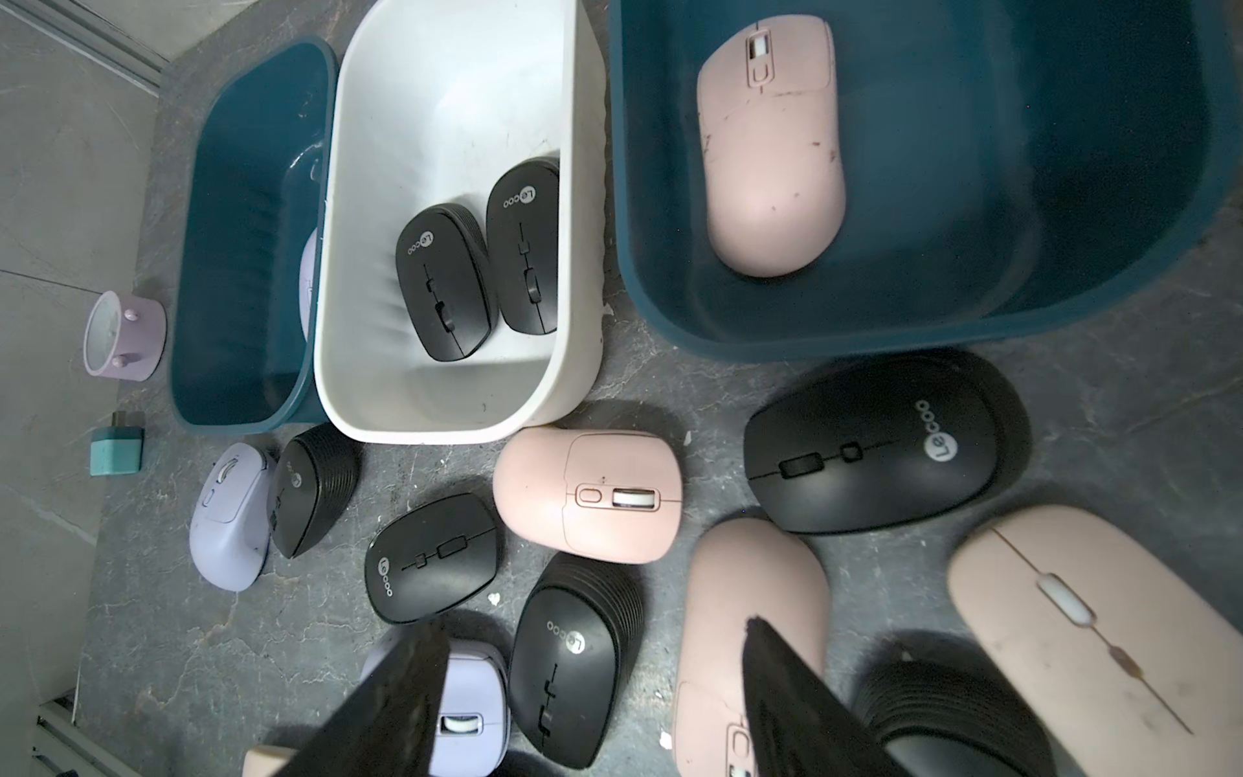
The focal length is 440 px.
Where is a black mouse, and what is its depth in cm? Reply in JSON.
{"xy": [580, 624], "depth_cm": 20.1}
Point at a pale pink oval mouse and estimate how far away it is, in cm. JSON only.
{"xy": [766, 87], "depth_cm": 18.4}
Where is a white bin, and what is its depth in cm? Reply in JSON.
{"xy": [472, 82], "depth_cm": 29.3}
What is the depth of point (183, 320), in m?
0.320
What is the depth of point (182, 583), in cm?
39.5
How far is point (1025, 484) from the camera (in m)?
0.165
